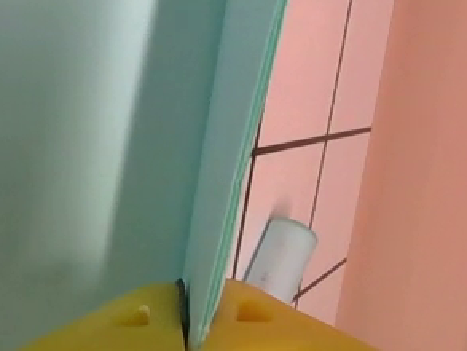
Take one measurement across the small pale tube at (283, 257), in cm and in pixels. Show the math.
Real size: about 2.5 cm
Edge pixels: (257, 246), (305, 267)
Apparent size = sqrt((305 - 257)^2 + (267 - 246)^2) = 52 px
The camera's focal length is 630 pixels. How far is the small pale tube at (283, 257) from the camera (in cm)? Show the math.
Depth = focal length * real size / apparent size = 630 * 2.5 / 52 = 30.3 cm
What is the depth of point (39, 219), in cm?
17.7
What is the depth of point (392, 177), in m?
0.484
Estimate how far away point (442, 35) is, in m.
0.469
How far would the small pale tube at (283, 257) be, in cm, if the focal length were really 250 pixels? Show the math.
Depth = focal length * real size / apparent size = 250 * 2.5 / 52 = 12.0 cm
